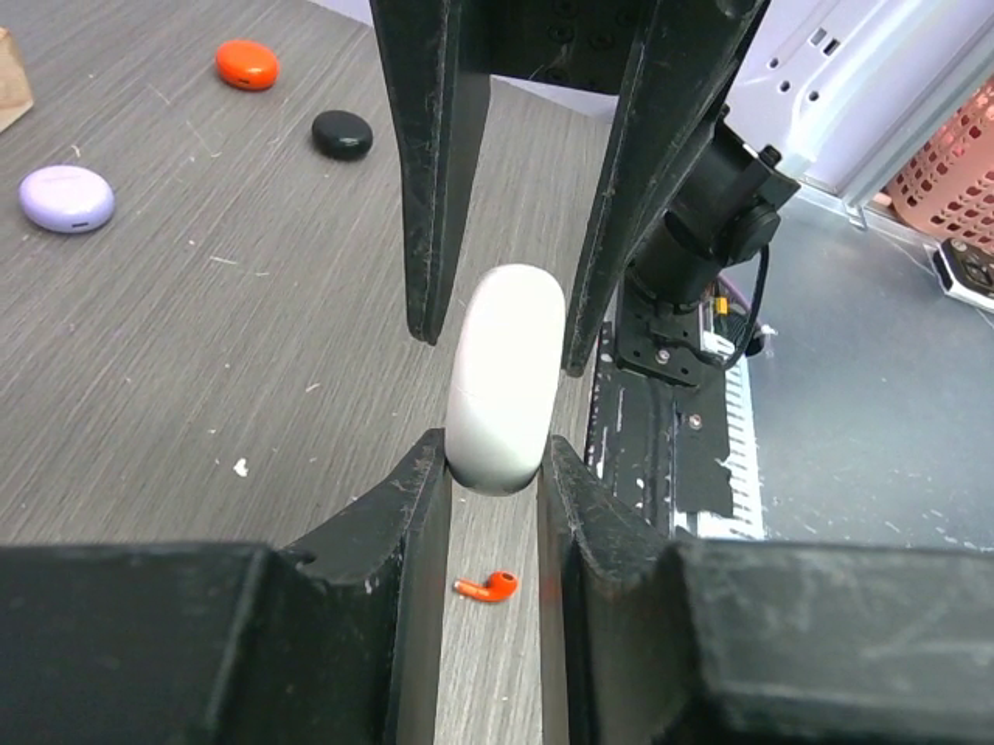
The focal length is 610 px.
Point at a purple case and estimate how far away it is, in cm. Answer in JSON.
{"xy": [64, 197], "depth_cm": 36.7}
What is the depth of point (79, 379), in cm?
32.5
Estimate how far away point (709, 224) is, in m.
0.42
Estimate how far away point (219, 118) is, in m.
0.48
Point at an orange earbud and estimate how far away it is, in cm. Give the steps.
Location: (502, 582)
Edge pixels: (455, 586), (516, 586)
Apparent size = 516 - 455 = 61 px
True size ≈ 3.2 cm
Distance from the camera = focal length × true size / apparent size = 610 × 3.2 / 61 = 32.0 cm
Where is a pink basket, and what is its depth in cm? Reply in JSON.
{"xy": [943, 190], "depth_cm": 69.6}
